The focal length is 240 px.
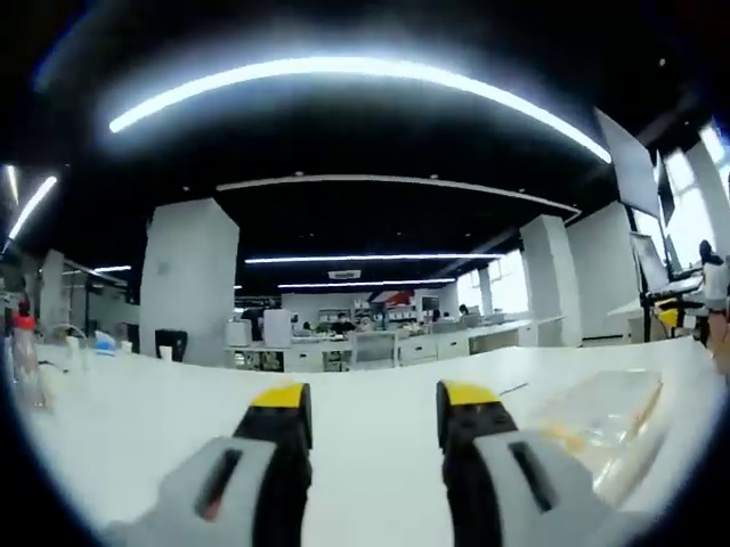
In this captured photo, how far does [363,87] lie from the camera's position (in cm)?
158.8

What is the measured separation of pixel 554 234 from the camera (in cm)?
345.8

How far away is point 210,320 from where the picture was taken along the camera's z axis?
2373 mm

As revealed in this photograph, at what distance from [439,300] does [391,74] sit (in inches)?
193.39

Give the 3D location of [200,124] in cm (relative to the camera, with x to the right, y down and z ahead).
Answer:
(-165.1, -143.2, 155.2)

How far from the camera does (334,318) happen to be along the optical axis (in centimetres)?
523.8

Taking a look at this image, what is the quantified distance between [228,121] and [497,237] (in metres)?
5.118

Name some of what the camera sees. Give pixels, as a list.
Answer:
- red cap (24, 324)
- white table (137, 423)
- clear plastic storage box (605, 416)
- monitor (637, 171)

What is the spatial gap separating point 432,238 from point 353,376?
405.8 centimetres

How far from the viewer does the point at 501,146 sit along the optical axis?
2.236m

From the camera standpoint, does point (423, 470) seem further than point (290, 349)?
No

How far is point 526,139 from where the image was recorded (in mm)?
2062

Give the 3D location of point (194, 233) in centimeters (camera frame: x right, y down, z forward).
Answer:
(-215.6, -48.3, 234.2)

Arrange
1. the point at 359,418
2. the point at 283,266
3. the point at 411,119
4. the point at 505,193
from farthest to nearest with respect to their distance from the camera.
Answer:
the point at 283,266
the point at 505,193
the point at 411,119
the point at 359,418

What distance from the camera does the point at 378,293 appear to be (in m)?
5.430

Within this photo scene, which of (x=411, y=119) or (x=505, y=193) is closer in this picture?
(x=411, y=119)

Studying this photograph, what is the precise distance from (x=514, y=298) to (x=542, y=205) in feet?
8.192

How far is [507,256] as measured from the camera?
5424mm
